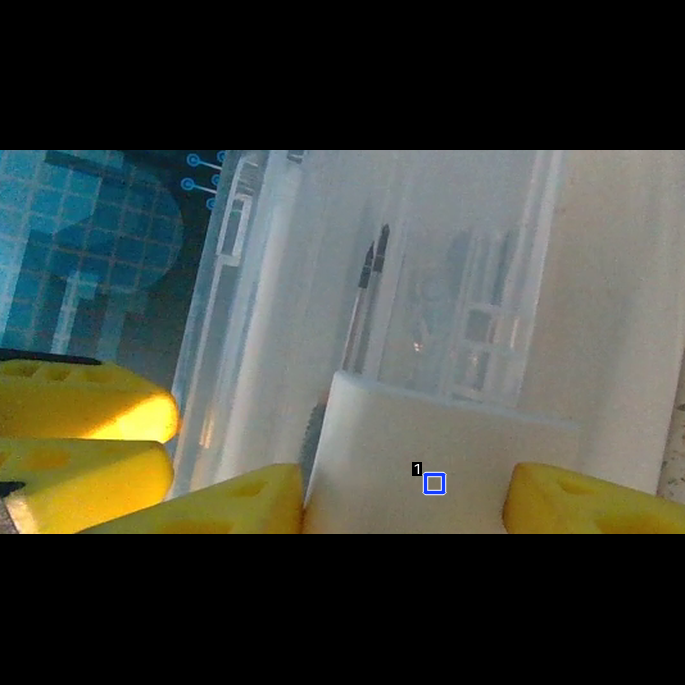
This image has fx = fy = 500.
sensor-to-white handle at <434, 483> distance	8 cm
